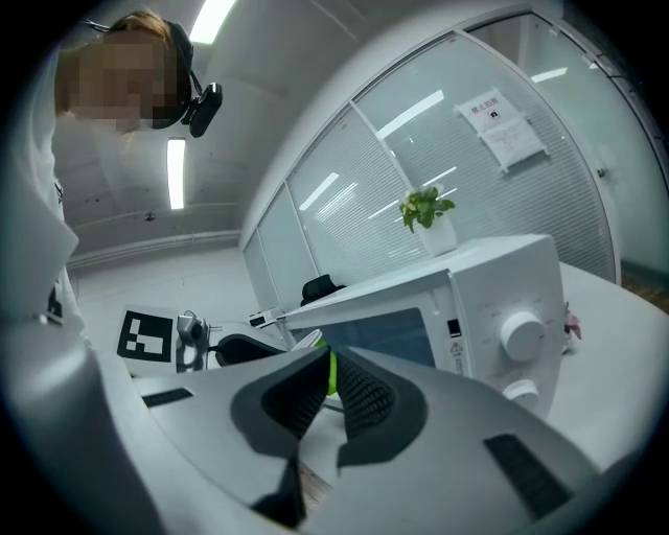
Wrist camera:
* **point (x=362, y=402) or point (x=361, y=219) farther away:** point (x=361, y=219)
* **3D dist point (x=361, y=219) to point (x=379, y=363):** 1160 mm
* **point (x=379, y=363) depth estimate:** 76 mm
* **depth of point (x=202, y=240):** 2576 mm
* **d(point (x=202, y=240), point (x=337, y=173)):** 3041 mm
* **point (x=479, y=315) or point (x=220, y=168) nearer camera:** point (x=479, y=315)
* **camera-to-point (x=337, y=173) distance:** 1210 mm
